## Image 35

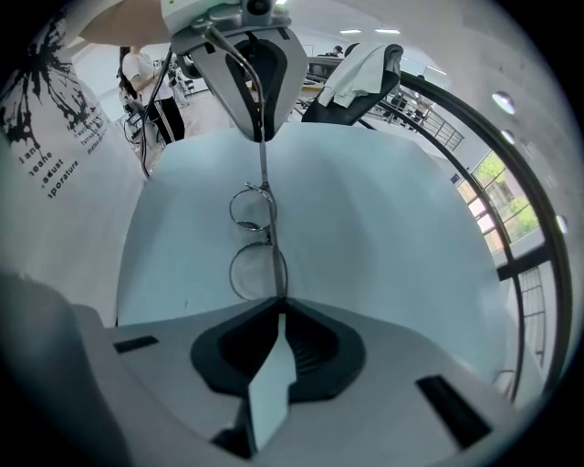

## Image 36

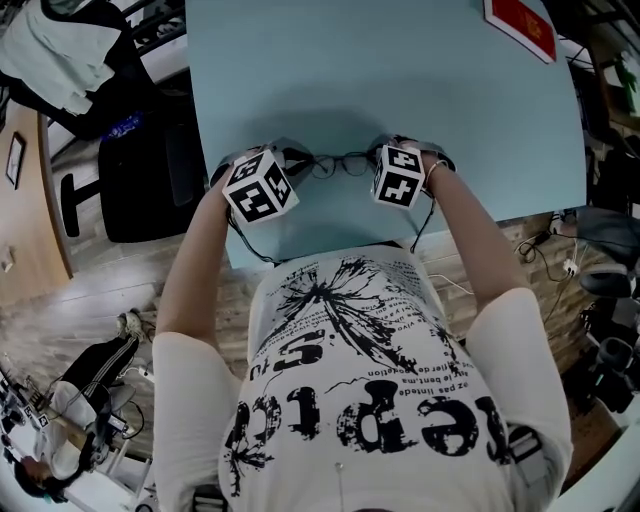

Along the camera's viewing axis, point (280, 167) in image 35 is 0.199 metres out.
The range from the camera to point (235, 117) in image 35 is 0.088 metres.
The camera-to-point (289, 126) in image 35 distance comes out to 0.273 metres.
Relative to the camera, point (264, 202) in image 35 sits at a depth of 0.165 metres.
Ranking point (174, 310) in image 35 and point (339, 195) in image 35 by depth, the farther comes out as point (339, 195) in image 35.
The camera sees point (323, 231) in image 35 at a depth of 0.153 metres.
